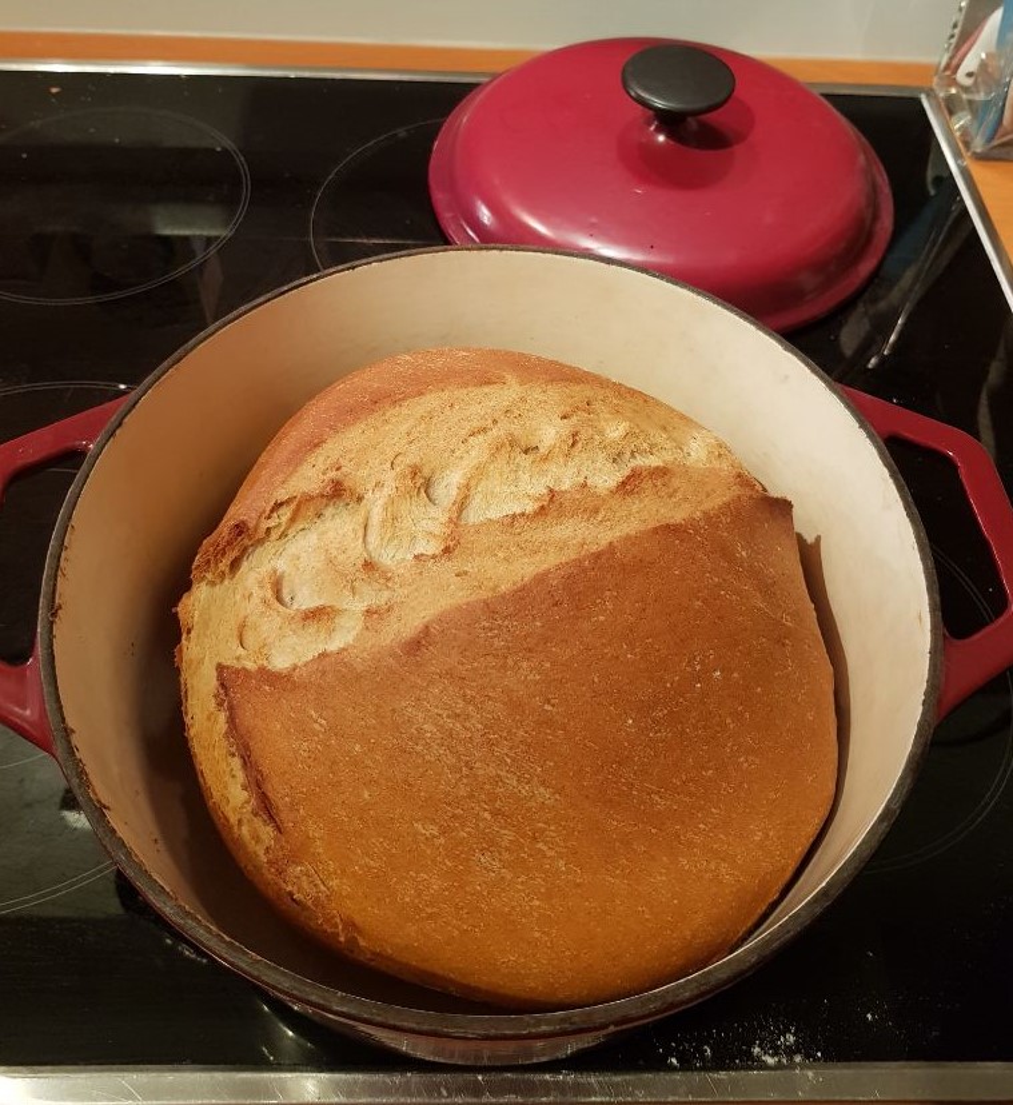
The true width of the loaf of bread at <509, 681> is 9.3 inches.
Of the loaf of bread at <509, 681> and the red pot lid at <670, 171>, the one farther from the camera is the red pot lid.
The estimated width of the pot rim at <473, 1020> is 11.1 inches.
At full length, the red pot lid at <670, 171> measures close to 8.9 inches.
